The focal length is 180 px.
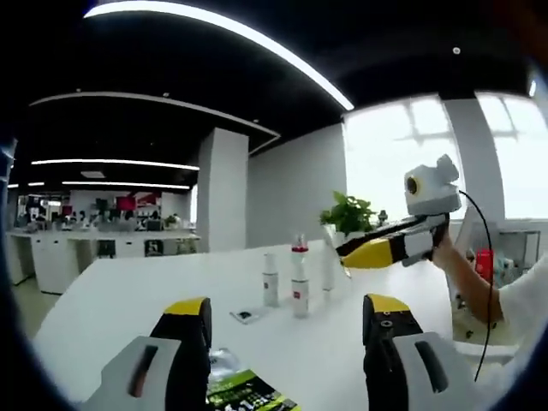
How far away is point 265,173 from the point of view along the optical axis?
3727mm

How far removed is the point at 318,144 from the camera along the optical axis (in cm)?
279.8

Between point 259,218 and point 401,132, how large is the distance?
9.998ft

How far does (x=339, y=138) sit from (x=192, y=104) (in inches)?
89.39

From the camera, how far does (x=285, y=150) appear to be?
3.34 m

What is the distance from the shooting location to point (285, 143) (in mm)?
3343

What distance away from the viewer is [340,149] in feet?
8.31

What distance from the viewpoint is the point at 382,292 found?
0.42m

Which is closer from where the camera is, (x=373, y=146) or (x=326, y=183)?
(x=373, y=146)

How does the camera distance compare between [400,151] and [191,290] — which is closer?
[191,290]

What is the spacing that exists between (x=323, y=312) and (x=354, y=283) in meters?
0.21

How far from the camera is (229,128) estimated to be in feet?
9.51

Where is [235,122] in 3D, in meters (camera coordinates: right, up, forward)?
(-0.793, 1.566, 2.700)

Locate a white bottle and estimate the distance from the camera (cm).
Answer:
(271, 279), 39.6 cm

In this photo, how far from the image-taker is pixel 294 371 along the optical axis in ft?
0.58

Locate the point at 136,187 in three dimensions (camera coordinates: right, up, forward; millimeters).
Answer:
(-4038, 802, 3796)

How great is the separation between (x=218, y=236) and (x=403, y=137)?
10.108 feet

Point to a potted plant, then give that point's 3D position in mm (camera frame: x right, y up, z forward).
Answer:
(349, 214), at (389, 9, 996)

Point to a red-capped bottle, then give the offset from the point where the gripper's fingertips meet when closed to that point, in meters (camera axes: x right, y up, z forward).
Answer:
(300, 276), offset (0.038, -0.069, 0.222)

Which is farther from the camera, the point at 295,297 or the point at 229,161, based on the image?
the point at 229,161

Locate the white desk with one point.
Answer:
(128, 300)
